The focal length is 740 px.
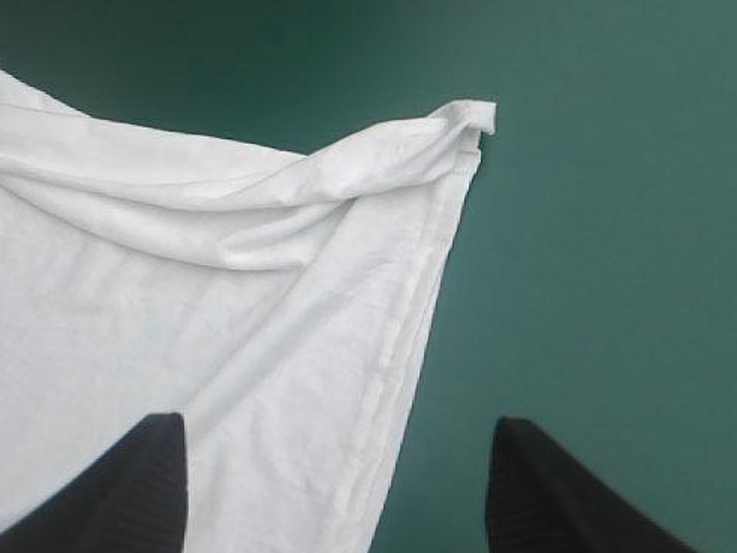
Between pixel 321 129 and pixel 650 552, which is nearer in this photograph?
pixel 650 552

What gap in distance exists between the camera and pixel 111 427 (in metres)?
0.40

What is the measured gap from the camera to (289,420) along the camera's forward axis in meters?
0.40

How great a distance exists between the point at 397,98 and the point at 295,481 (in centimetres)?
24.2

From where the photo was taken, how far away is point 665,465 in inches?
15.38

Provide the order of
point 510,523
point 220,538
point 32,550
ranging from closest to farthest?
point 32,550 → point 510,523 → point 220,538

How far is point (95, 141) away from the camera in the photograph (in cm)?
46.5

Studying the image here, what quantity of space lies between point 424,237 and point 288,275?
0.08 metres

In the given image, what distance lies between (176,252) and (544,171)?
0.23m

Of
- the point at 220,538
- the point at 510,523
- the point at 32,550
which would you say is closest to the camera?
the point at 32,550

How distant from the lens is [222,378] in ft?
1.35

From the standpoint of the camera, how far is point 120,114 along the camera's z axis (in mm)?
472

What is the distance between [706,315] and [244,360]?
0.26 m

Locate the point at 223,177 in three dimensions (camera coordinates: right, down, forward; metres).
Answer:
(-0.090, -0.061, 0.454)

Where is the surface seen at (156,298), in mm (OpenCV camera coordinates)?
(-124, 13, 429)

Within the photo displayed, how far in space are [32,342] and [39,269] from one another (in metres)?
0.05

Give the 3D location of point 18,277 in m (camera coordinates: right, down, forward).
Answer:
(-0.209, 0.001, 0.434)

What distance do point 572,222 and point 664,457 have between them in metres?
0.14

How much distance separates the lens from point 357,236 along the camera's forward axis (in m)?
0.44

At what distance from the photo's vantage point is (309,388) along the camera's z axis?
410mm

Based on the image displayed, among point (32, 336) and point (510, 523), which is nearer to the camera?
point (510, 523)

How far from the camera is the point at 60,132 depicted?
0.47m

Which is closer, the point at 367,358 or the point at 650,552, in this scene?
the point at 650,552
